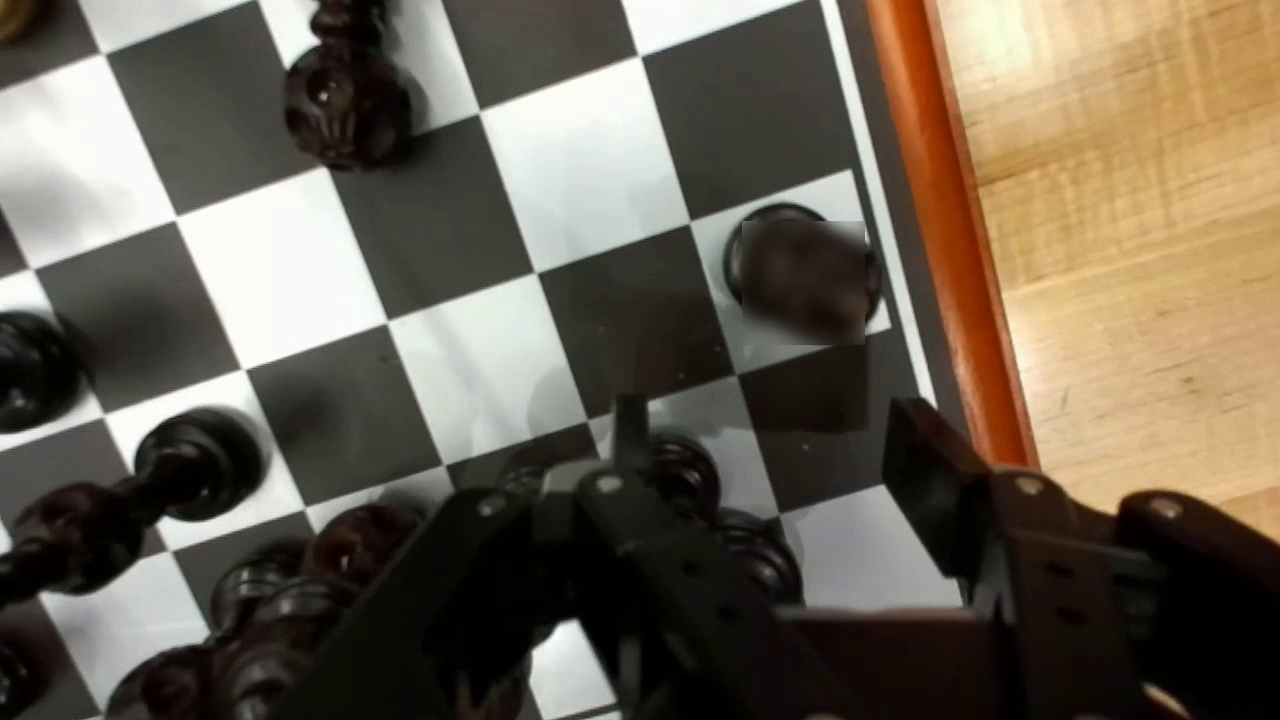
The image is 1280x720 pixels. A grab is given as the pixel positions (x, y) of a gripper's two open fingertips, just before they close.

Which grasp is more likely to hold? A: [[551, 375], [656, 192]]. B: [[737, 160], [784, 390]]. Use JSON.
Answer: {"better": "B", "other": "misses"}

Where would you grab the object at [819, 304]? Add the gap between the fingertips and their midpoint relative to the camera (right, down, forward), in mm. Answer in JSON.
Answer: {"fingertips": [[740, 365], [848, 174]], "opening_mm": 44, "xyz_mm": [31, -18, 151]}

